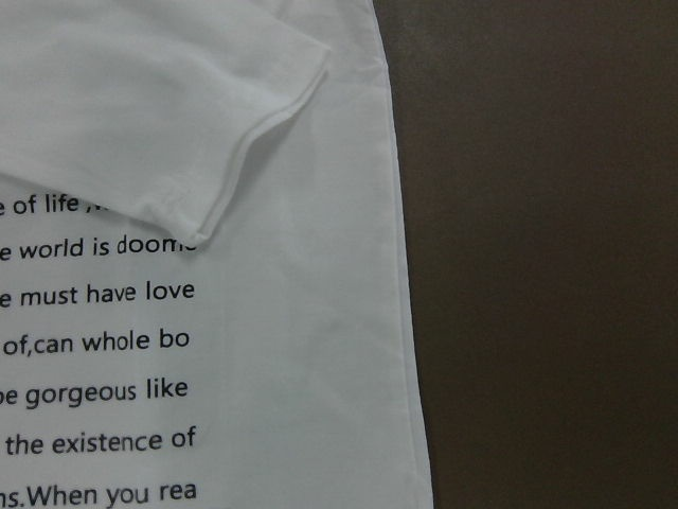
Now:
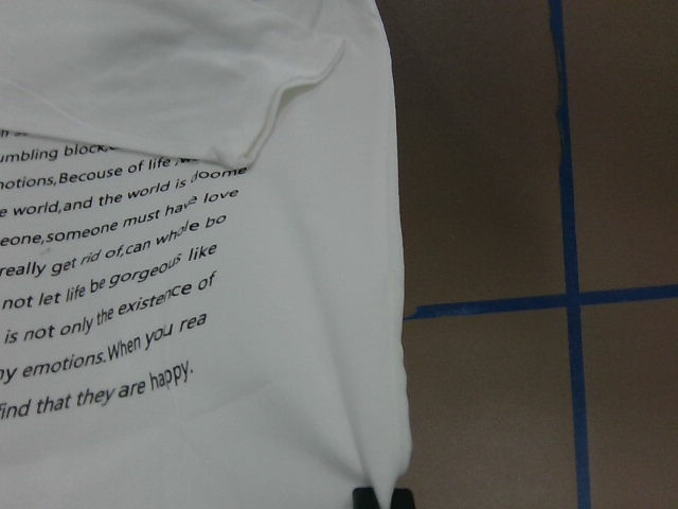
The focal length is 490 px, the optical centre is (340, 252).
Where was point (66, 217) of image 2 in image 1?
out of view
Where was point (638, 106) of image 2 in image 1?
out of view
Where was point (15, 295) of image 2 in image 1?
out of view
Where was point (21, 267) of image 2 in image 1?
out of view
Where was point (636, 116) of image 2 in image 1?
out of view
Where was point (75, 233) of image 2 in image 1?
out of view
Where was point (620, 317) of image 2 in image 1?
out of view
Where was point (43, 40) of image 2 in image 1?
out of view
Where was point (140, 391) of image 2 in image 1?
out of view
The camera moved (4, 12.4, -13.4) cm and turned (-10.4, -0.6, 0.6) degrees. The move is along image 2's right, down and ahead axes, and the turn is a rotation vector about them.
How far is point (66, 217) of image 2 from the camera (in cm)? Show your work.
In image 1: out of view, so can't triangulate
Estimated depth ~ 29.8 cm
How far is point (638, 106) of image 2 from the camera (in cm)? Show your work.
In image 1: out of view, so can't triangulate
Estimated depth ~ 36.5 cm
